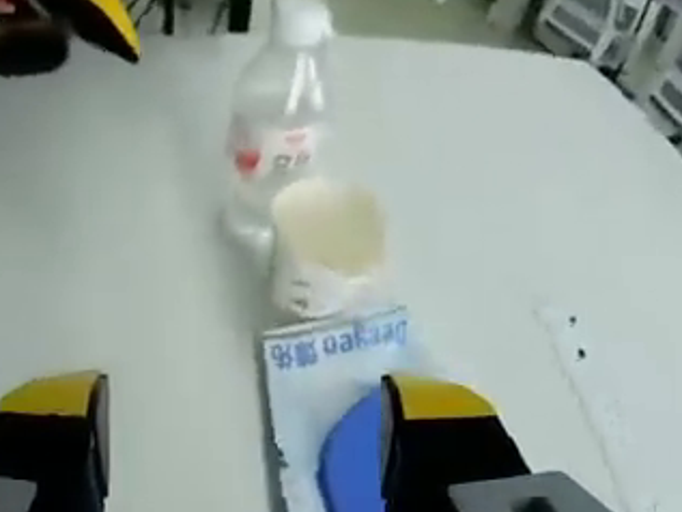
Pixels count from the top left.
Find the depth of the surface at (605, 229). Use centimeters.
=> 46.7
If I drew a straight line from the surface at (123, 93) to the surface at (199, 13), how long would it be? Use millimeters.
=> 2075
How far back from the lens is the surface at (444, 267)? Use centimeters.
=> 37.0
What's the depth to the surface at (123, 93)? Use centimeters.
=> 40.5
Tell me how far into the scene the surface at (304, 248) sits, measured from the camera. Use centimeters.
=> 24.4
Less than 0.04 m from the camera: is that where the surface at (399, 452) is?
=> No
